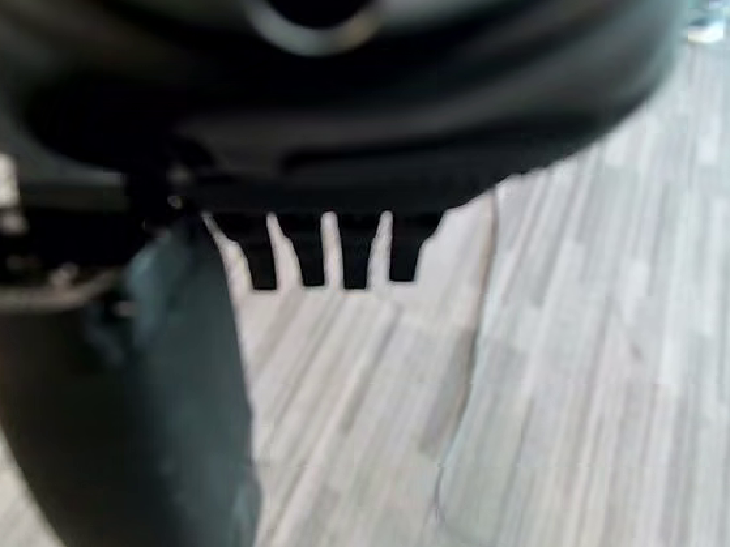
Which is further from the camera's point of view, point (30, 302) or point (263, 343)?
point (263, 343)

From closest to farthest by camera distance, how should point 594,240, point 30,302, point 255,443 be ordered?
point 30,302, point 255,443, point 594,240

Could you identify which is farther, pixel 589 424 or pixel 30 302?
pixel 589 424

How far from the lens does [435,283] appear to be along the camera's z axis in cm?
76.8

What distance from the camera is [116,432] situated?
7.0 cm

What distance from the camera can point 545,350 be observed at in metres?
0.72

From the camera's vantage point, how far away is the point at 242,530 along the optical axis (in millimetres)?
105

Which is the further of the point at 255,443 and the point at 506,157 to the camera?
the point at 255,443

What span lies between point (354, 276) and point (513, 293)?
71.6 centimetres

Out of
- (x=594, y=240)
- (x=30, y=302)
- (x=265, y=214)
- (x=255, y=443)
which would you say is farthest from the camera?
(x=594, y=240)

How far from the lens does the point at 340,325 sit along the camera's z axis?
2.355ft

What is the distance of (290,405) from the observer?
64.9 cm

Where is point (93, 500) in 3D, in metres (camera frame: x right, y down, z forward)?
(-0.059, 0.049, 0.081)

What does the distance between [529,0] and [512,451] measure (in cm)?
68.8

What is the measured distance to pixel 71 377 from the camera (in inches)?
2.64

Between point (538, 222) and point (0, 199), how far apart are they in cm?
112.7

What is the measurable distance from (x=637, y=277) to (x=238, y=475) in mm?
917

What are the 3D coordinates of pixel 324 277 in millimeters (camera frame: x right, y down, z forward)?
(-13, 1, 125)

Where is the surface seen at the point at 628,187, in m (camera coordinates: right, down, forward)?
(0.572, -0.186, 0.887)

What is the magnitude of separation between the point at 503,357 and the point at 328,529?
1.324 feet

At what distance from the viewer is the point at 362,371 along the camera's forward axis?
2.224 ft

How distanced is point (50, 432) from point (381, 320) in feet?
2.17

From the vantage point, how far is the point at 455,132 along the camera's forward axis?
0.06m
